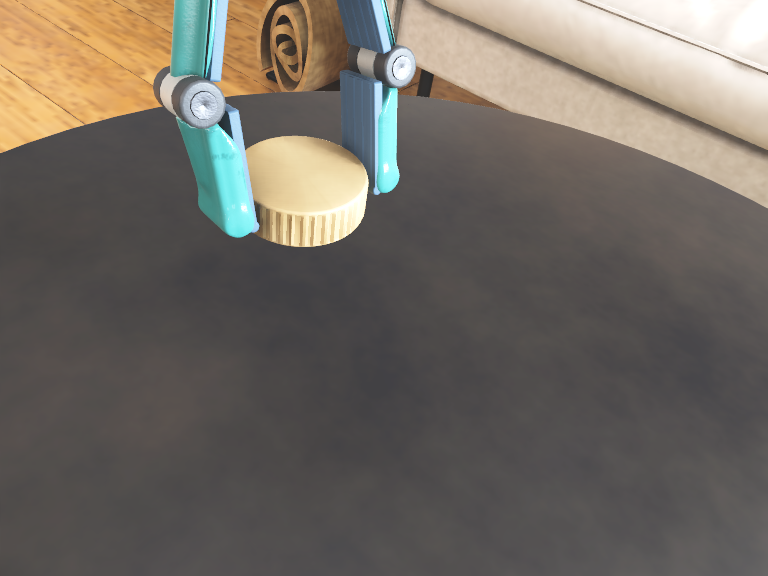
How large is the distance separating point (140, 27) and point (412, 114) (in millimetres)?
1176

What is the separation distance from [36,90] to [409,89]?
0.746 meters

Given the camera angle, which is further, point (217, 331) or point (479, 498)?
point (217, 331)

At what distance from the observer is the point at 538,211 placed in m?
0.420

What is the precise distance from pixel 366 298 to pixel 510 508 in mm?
132

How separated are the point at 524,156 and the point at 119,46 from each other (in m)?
1.174

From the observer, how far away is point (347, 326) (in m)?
0.323

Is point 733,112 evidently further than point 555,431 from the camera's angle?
Yes

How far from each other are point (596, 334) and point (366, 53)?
0.667 feet

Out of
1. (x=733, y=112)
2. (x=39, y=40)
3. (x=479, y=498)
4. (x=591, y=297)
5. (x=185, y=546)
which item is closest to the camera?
(x=185, y=546)

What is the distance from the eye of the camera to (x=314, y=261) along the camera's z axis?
1.162 feet

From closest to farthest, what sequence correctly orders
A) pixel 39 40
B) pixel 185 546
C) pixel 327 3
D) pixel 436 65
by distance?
pixel 185 546 < pixel 436 65 < pixel 327 3 < pixel 39 40

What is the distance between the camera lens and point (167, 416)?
0.889 feet

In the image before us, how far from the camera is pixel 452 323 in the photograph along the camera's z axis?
0.335 metres

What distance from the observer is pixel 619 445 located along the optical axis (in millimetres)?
294

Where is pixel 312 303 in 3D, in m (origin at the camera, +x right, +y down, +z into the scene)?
(-0.038, 0.008, 0.331)

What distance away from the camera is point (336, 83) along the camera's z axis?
134.9 centimetres

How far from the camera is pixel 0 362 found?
0.279 metres

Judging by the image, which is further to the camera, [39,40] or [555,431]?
[39,40]

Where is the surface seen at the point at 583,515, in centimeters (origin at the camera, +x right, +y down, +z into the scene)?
(8.6, 9.8, 26.5)

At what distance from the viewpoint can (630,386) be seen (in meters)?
0.321

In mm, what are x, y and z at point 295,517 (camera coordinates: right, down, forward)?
(-35, 92, 247)
